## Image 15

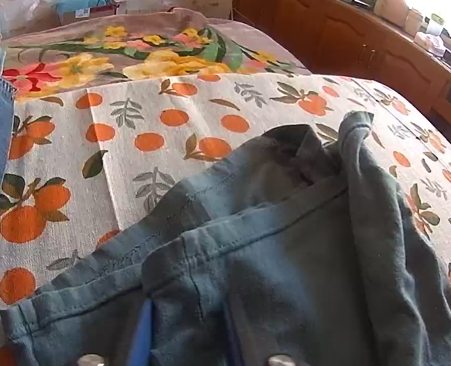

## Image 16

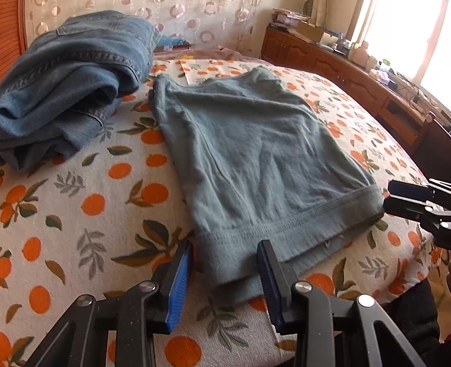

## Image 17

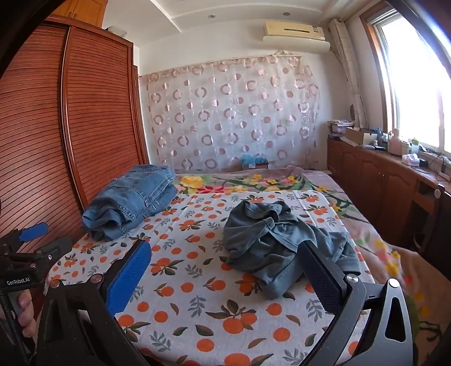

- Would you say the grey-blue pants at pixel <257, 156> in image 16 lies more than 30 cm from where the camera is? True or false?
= false
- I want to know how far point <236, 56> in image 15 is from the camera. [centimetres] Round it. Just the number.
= 101
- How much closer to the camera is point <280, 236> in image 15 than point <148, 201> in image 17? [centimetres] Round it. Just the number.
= 21
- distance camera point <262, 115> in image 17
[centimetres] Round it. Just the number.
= 189
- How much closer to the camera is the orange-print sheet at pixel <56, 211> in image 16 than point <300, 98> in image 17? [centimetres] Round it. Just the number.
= 160
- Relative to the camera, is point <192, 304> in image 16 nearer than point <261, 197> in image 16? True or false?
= true
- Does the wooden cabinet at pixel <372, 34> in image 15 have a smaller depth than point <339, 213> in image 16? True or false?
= false
